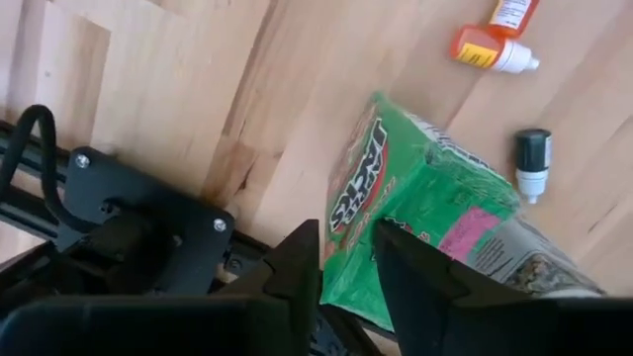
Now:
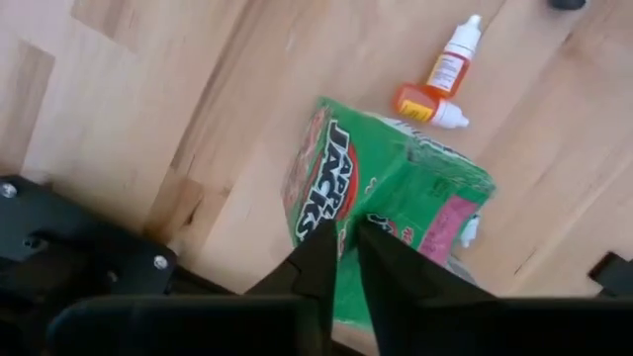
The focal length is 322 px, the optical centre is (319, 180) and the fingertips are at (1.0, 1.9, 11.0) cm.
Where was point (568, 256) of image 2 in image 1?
out of view
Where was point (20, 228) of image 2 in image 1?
[95, 196]
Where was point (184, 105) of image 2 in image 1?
[232, 69]
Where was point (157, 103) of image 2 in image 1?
[207, 67]
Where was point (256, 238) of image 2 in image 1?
[309, 201]
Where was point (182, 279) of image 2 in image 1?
[240, 242]
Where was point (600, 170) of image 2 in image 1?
out of view
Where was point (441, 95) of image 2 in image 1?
[507, 34]
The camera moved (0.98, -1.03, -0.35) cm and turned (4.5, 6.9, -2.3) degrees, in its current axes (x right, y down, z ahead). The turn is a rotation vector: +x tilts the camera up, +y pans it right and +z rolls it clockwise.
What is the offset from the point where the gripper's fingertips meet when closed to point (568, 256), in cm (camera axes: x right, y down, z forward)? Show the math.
Match in image 1: out of view, so can't triangulate
Depth ≈ 24.5 cm
Right of the camera ≈ 19.2 cm
Down from the camera ≈ 5.8 cm
From the fingertips = (right, down, depth) - fingertips = (19.2, 5.8, 24.5) - (1.0, 1.9, 11.0) = (18.2, 3.9, 13.5) cm
Between the fingers? no
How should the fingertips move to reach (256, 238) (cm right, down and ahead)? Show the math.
Match in image 1: (309, 201)
Lens distortion: small
Corrected for the turn = (309, 201) rotated by (-4.5, -6.9, 2.3) degrees = (268, 226)
Shift in x = 268 - 256 = 12 px
Pixels from centre = 268 - 319 = -51 px
Depth = (focal length × move right - pixels from centre × move ahead) / shift = (322 × 0.98 - (-51) × (-0.35)) / 12 = (315.56 - 17.85) / 12 = 297.71 / 12 = 24.8 cm
Right of the camera = (x - centre x) × depth / focal length = (256 - 319) × 24.8 / 322 = -4.9 cm
Down from the camera = (y - centre y) × depth / focal length = (238 - 180) × 24.8 / 322 = 4.5 cm
From the fingertips = (right, down, depth) - fingertips = (-4.9, 4.5, 24.8) - (1.0, 1.9, 11.0) = (-5.9, 2.6, 13.8) cm
Between the fingers? no
